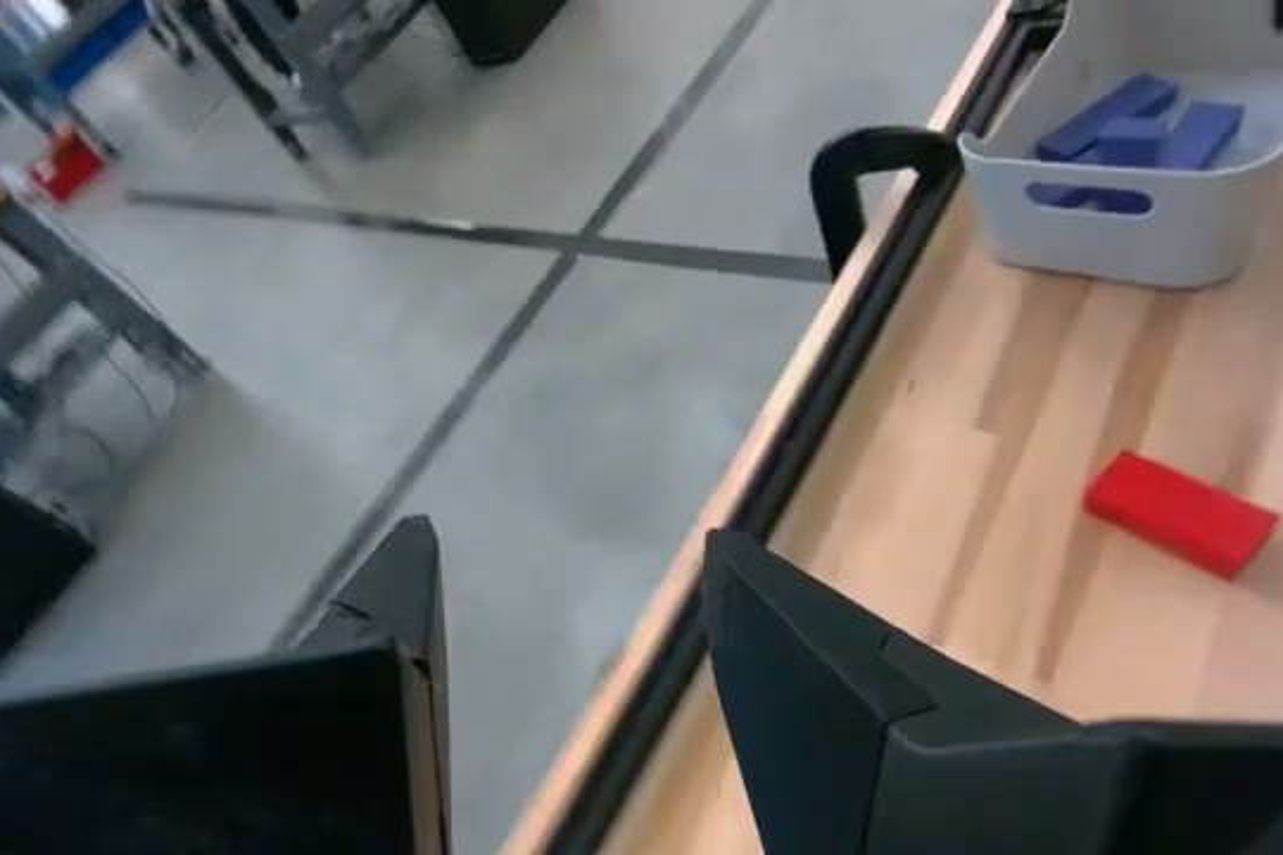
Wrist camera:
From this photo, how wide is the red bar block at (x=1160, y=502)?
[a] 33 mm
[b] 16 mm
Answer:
[a] 33 mm
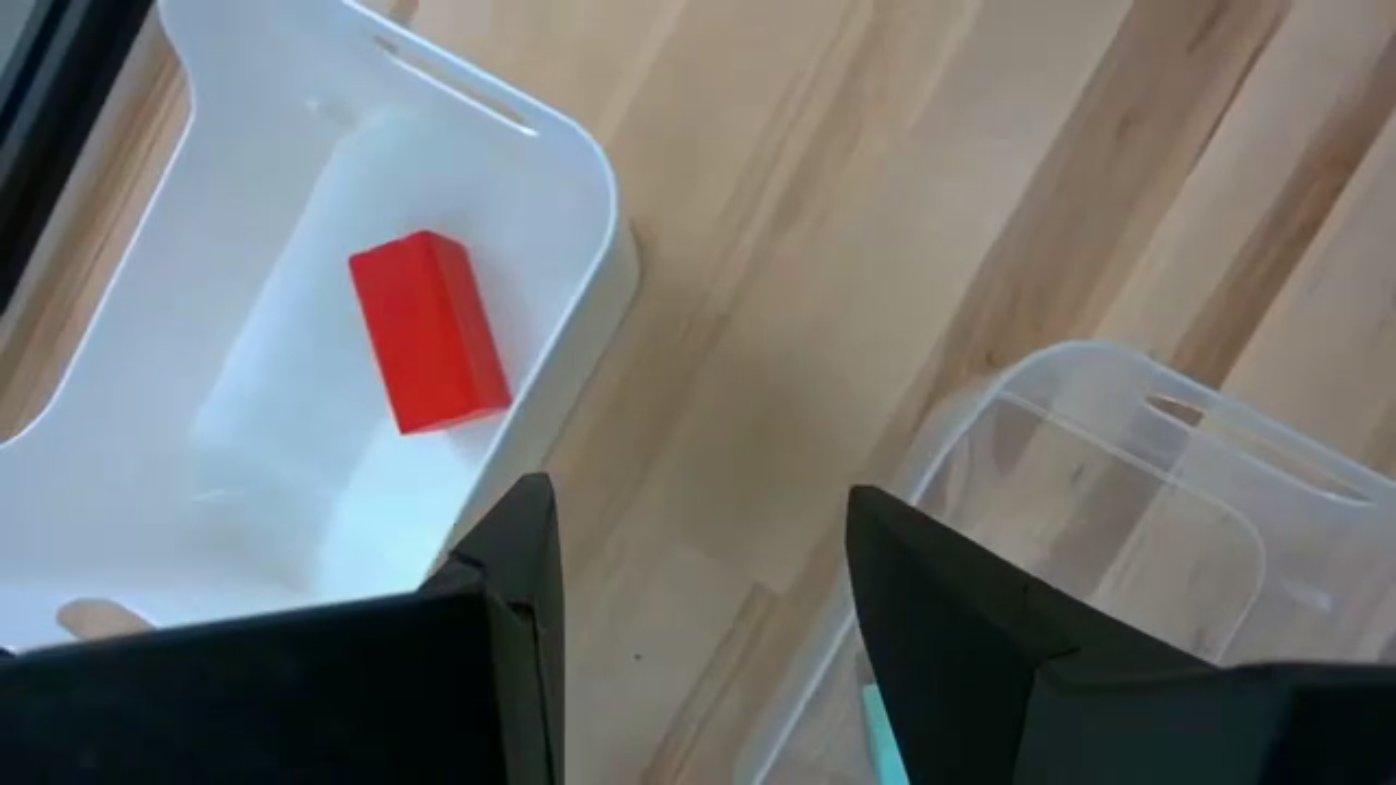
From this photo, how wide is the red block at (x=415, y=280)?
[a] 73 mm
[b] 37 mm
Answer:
[b] 37 mm
